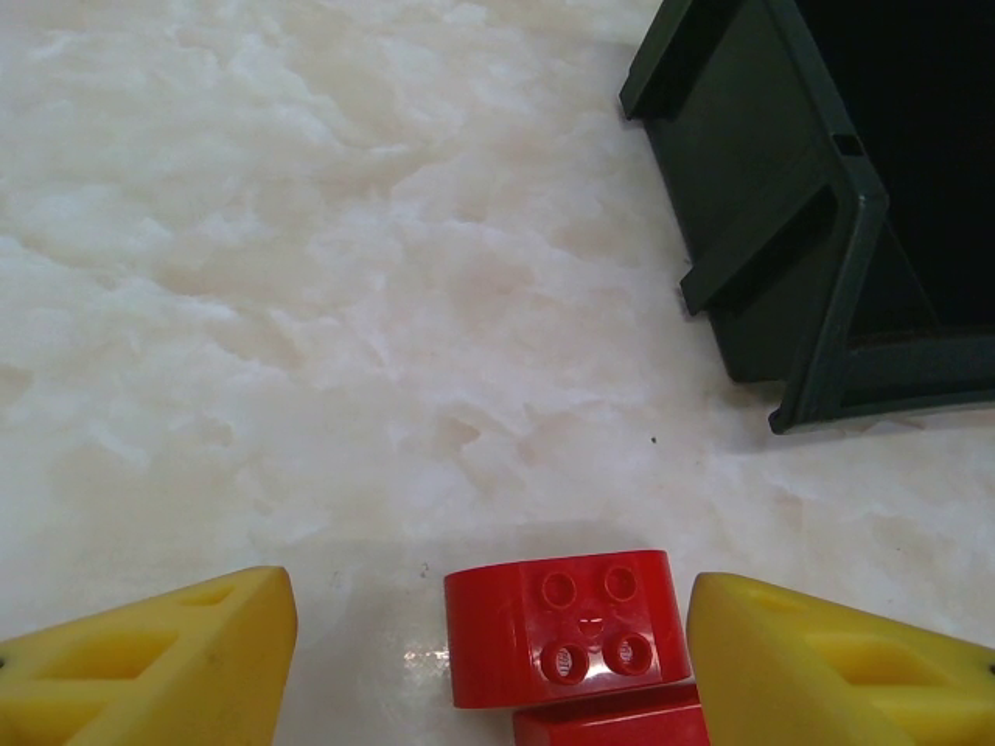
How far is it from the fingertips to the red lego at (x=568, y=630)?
0.06 metres
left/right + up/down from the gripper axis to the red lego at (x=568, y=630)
0.02 metres to the right, 0.05 metres down
